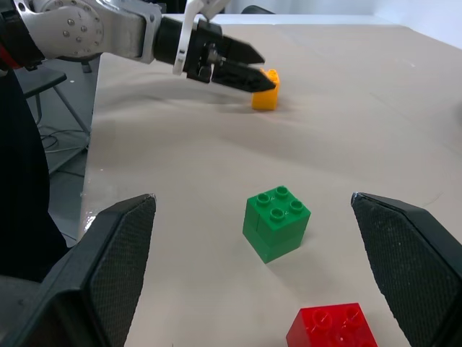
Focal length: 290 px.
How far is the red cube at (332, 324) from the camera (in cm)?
13.6
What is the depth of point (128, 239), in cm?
7.6
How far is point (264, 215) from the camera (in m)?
0.179
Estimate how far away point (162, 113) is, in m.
0.334
